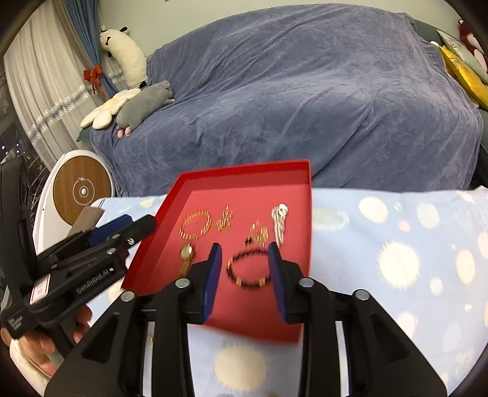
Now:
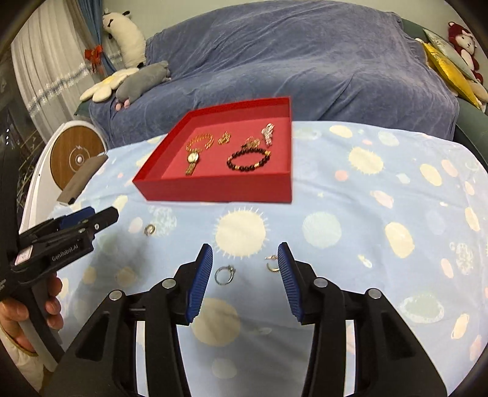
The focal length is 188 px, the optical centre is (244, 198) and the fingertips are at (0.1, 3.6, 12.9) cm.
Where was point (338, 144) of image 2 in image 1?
[369, 237]
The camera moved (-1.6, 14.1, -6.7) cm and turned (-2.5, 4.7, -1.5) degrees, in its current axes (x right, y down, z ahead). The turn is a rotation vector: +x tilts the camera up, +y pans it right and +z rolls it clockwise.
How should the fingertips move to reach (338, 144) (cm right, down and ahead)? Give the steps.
Same point in image 1: (369, 237)
Lens distortion: too large to triangulate
Depth by eye ~ 28.8 cm
Right of the camera ~ 16.3 cm
Down from the camera ~ -9.3 cm
Offset = (right, down, depth) - fingertips = (16.3, -9.3, 28.8) - (0.1, 3.6, 12.9) = (16.2, -12.9, 15.9) cm
Would closing now pinch that exact spot? no
